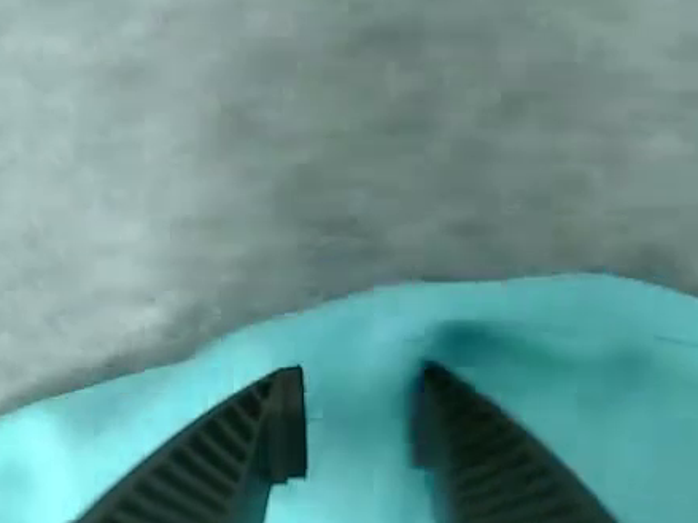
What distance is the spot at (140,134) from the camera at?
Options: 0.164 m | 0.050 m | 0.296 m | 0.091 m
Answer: 0.164 m
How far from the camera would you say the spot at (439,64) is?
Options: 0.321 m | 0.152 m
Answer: 0.152 m
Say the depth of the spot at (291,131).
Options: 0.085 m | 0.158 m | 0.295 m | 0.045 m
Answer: 0.158 m
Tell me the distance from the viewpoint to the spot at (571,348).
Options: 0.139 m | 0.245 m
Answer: 0.139 m
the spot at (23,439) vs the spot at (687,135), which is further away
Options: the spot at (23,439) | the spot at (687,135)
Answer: the spot at (23,439)
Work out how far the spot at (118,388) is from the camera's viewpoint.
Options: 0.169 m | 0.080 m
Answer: 0.169 m
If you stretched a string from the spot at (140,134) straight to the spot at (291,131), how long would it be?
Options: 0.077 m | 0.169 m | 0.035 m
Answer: 0.035 m
